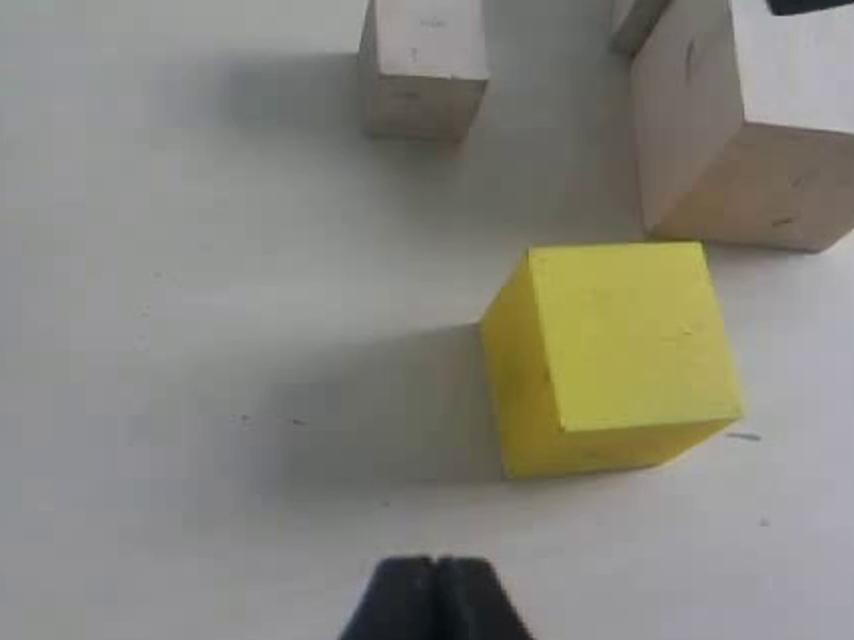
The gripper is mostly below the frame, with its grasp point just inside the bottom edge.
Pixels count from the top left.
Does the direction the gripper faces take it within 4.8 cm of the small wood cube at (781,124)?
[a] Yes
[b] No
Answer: b
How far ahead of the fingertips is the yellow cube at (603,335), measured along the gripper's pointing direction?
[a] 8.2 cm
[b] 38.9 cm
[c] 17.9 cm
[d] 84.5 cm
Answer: c
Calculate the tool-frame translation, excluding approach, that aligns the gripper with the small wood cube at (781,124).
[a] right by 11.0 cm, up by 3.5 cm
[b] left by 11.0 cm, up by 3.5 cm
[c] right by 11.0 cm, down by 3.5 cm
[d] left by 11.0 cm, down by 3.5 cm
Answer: a
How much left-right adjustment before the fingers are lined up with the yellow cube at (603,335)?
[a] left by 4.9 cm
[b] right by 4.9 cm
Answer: b
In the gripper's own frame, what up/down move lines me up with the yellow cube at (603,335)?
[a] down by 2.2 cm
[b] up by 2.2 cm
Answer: a
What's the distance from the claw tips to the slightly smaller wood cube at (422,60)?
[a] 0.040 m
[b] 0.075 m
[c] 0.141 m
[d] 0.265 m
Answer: d
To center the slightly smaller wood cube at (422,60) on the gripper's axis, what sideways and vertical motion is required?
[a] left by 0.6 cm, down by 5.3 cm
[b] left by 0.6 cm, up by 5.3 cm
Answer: b
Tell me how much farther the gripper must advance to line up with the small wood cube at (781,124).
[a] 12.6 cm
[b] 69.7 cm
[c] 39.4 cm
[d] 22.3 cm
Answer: d
